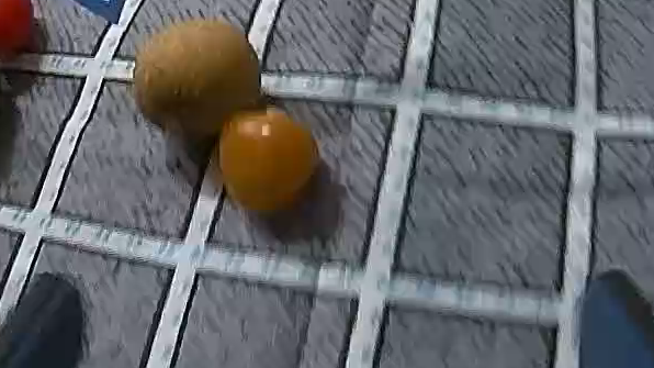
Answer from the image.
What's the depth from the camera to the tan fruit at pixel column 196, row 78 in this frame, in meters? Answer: ~0.134 meters
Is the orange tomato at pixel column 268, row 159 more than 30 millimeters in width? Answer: nope
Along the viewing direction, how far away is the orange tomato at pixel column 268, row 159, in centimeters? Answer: ~13.0 centimeters
